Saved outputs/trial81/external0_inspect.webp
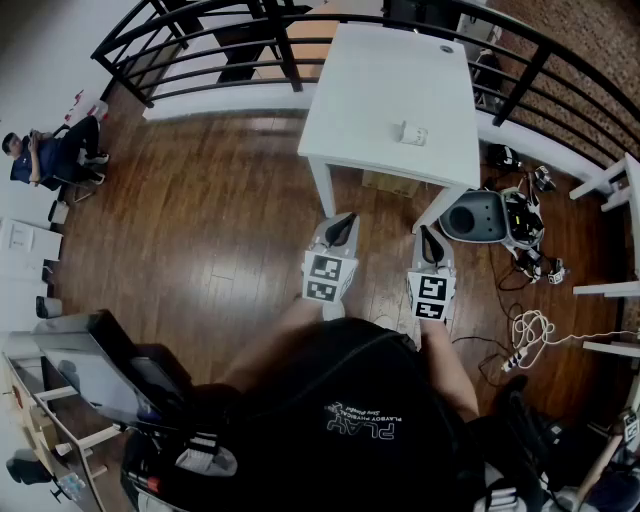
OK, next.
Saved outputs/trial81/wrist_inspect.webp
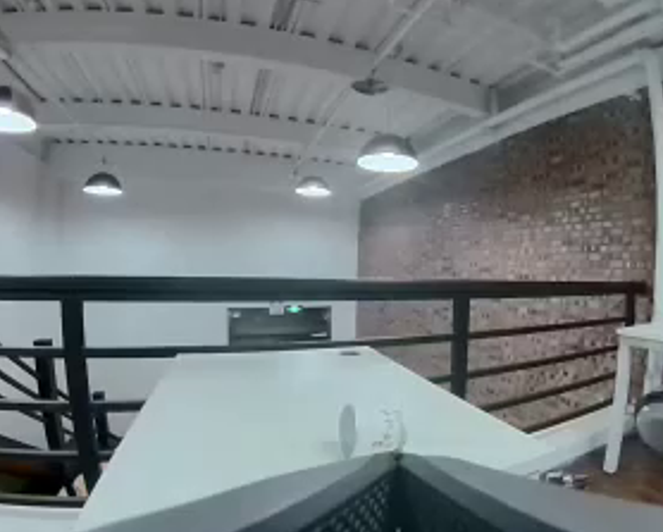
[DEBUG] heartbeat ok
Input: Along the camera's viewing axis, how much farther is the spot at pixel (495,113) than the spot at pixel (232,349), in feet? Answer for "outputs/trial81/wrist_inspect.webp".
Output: 6.8 ft
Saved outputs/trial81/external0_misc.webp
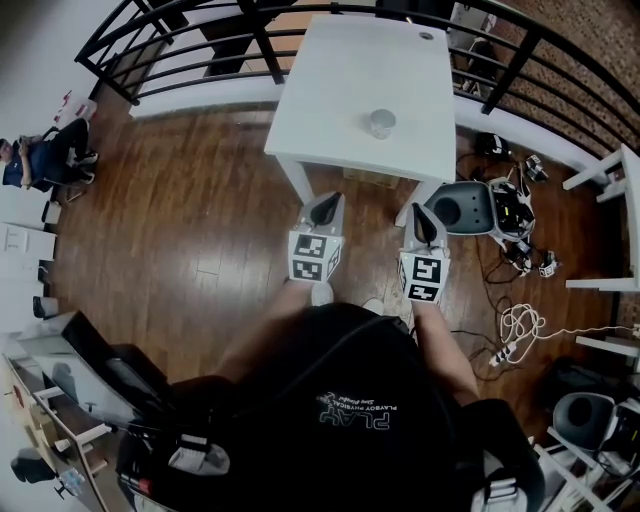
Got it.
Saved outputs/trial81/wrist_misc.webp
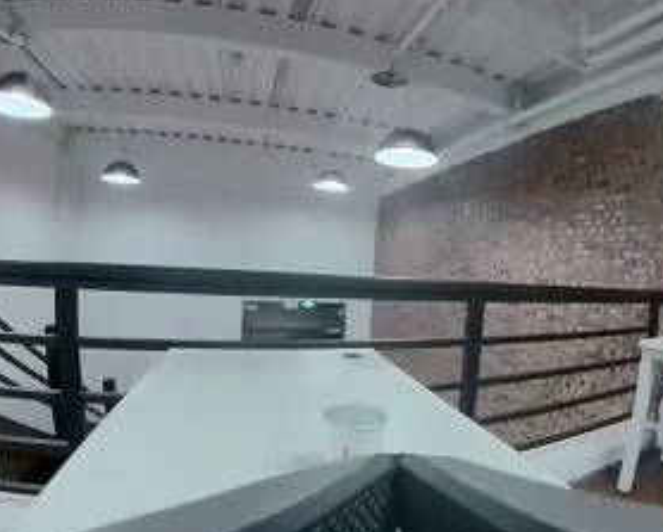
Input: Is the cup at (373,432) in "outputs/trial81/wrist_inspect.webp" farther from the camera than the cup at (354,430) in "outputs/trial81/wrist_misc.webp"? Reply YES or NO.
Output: YES
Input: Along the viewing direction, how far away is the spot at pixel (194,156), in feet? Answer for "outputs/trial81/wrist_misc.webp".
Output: 19.0 ft
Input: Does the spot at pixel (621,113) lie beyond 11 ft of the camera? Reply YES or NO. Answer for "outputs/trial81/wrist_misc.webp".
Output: NO
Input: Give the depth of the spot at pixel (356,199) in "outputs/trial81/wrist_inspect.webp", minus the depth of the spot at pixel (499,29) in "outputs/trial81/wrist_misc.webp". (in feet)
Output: 15.2 ft
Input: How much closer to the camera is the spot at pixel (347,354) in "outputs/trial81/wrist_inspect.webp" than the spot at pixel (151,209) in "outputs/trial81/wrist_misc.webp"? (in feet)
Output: 15.1 ft
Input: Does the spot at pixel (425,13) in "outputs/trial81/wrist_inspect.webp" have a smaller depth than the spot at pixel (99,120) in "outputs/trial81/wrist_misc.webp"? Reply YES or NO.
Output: YES
